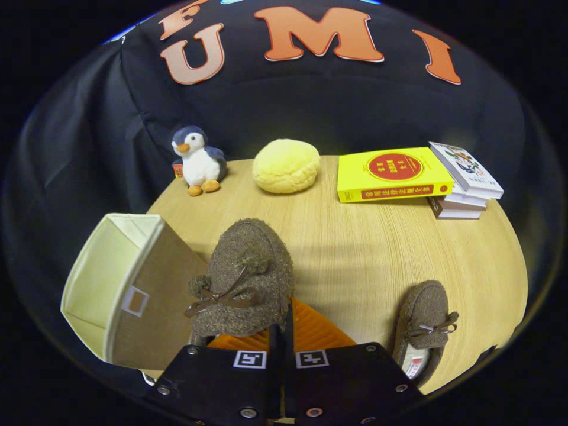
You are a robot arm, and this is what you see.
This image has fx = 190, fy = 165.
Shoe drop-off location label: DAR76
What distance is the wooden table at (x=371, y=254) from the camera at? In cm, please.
The camera is 32 cm from the wooden table at (x=371, y=254).

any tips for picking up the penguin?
Squeeze its body gently, it's soft.

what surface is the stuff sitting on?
It's on a light wood-grain tabletop.

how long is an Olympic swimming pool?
50 metres

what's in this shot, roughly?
A gripper is at a pair of brown fuzzy shoes on a table, with a fabric bin, a plush penguin, a round yellow plush and some books around it.

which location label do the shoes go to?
The shoes go to DAR76.

